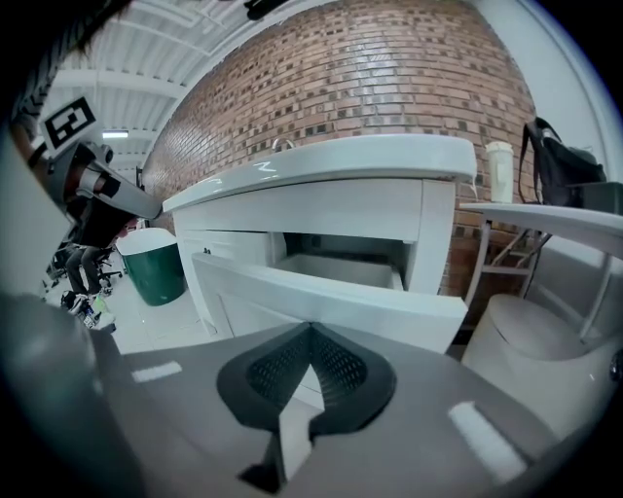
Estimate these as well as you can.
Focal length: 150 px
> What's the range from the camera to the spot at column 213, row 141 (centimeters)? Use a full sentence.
Relative to the camera, the spot at column 213, row 141 sits at a depth of 96.8 cm.
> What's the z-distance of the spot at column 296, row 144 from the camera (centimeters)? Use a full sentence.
Relative to the camera, the spot at column 296, row 144 sits at a depth of 71.2 cm.
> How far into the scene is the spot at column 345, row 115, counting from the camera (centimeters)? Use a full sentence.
The photo places the spot at column 345, row 115 at a depth of 57.2 cm.
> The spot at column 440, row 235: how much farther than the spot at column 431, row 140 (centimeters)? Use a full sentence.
The offset in depth of the spot at column 440, row 235 relative to the spot at column 431, row 140 is 4.8 cm.
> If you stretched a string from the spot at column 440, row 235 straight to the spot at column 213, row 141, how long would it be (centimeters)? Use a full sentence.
The distance separating the spot at column 440, row 235 and the spot at column 213, row 141 is roughly 162.7 cm.
